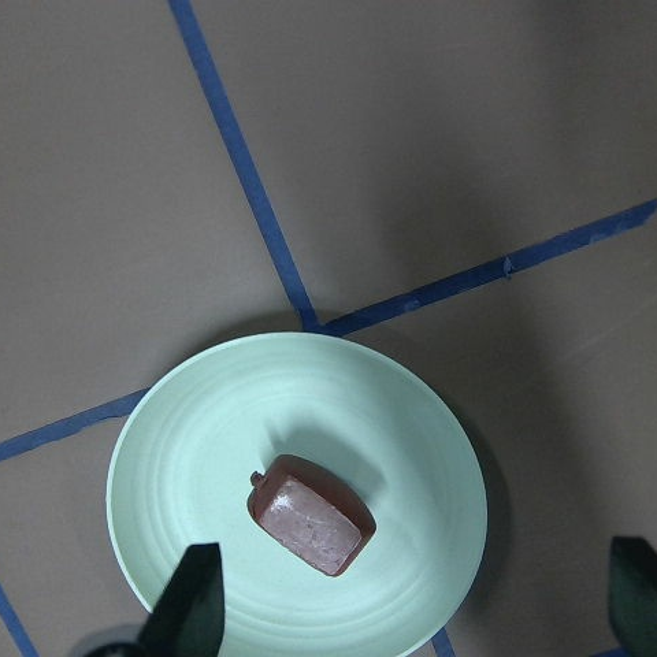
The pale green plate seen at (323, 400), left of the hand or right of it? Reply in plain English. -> To center on the pale green plate seen at (323, 400), the arm must translate left.
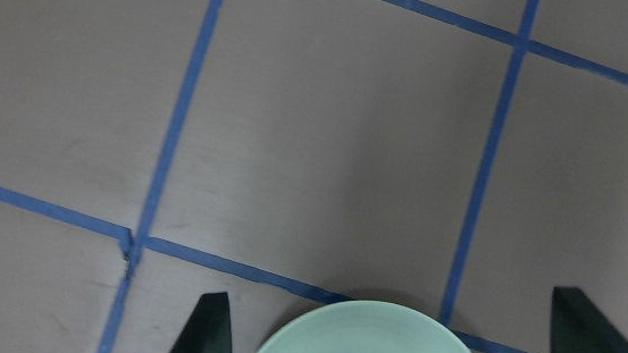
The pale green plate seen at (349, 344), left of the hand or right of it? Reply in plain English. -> To center on the pale green plate seen at (349, 344), the arm must translate left.
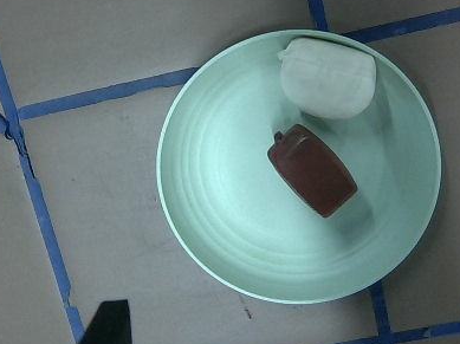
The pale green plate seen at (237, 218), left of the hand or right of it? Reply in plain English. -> To center on the pale green plate seen at (237, 218), the arm must translate left.
